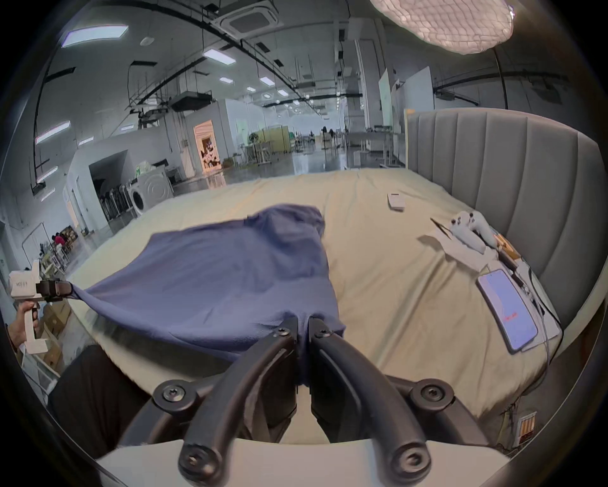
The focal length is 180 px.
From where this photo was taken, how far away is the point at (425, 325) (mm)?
196 millimeters
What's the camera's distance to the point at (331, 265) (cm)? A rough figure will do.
33 centimeters
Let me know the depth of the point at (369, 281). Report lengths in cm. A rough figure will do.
28 centimeters
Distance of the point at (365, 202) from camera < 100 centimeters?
yes
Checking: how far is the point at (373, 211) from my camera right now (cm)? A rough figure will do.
49 centimeters
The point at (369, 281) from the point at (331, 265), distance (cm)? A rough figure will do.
8 centimeters
